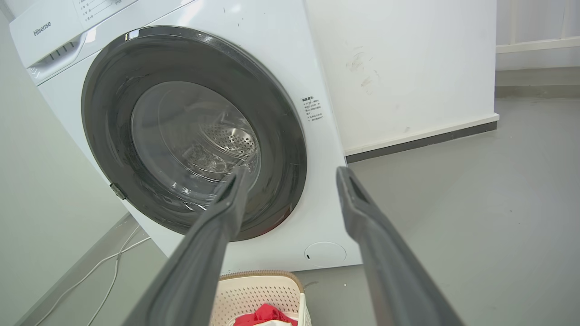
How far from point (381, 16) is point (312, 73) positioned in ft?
2.14

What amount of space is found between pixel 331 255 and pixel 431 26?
88.5 centimetres

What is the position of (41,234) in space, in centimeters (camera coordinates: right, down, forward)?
(-108.0, 32.1, 93.0)

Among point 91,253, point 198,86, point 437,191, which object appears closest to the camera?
point 198,86

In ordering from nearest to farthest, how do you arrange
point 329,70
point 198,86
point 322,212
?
1. point 198,86
2. point 322,212
3. point 329,70

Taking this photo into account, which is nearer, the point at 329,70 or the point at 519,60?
the point at 329,70

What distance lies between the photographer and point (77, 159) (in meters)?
1.12

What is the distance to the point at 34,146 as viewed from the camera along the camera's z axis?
0.95 m

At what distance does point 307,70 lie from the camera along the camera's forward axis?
1.253ft

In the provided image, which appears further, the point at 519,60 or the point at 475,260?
the point at 519,60

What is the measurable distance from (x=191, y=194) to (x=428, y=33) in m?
0.99

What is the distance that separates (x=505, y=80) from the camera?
1197mm

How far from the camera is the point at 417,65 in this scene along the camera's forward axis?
875 mm

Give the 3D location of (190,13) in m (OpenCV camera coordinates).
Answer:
(-0.161, -0.245, 0.363)

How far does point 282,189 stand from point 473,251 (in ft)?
1.80

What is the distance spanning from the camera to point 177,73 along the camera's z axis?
39.6cm

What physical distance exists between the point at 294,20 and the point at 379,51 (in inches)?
26.08

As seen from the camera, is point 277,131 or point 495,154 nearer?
point 277,131

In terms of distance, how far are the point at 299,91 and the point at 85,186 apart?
4.348ft

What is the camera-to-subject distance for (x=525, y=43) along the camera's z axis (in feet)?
3.69

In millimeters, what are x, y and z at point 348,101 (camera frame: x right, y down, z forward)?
(267, -263, 978)

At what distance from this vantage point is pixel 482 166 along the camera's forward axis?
80.7 centimetres

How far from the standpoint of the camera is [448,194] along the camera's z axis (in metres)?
0.76
